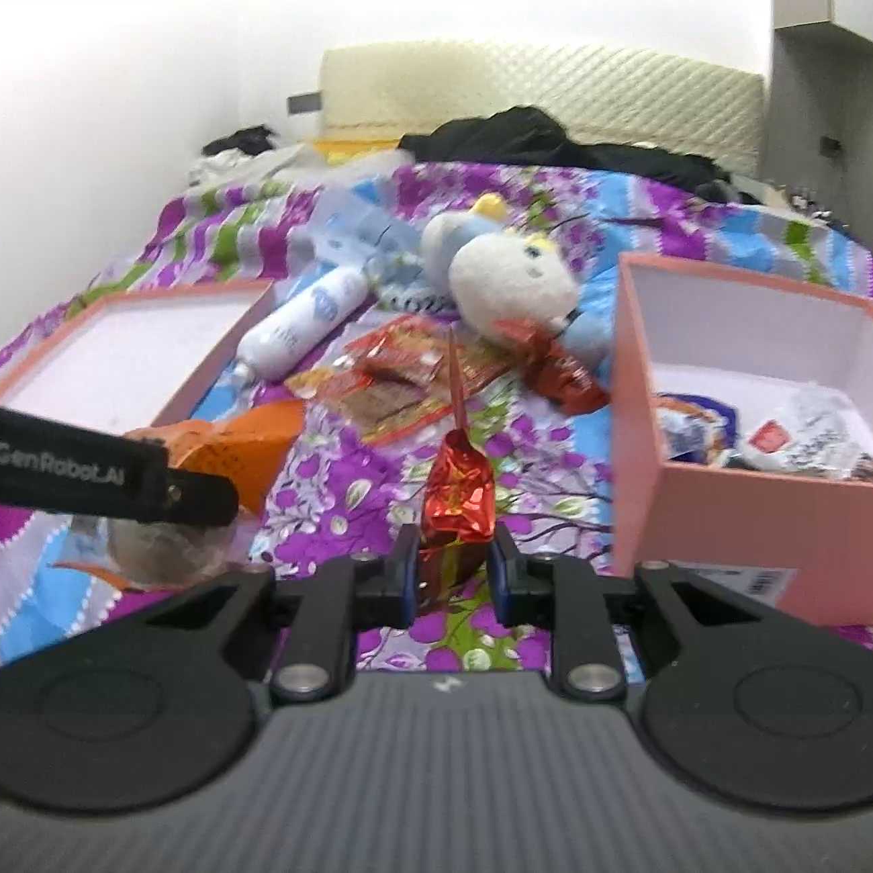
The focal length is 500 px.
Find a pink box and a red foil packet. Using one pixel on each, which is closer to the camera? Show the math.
Pink box: at (835, 553), depth ≈ 19.6 cm
Red foil packet: at (548, 368), depth ≈ 44.8 cm
Comparison: 19.6 < 44.8
Answer: pink box
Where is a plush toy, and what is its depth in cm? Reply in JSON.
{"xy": [499, 274], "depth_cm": 44.6}
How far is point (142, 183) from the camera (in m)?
1.41
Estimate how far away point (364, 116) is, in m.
1.78
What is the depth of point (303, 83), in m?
1.80
